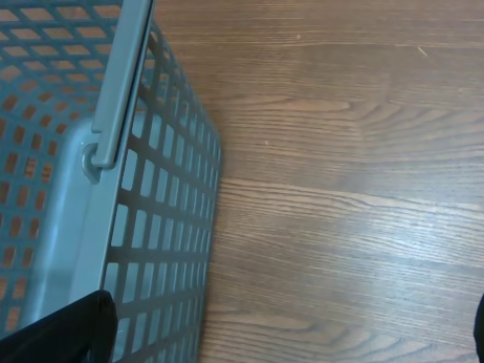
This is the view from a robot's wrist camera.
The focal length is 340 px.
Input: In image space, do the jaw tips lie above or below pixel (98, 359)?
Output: above
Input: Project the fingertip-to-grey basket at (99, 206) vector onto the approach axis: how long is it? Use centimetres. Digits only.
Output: 9.0
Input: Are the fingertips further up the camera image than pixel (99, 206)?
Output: no
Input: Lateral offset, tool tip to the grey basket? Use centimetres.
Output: 10.4 to the left
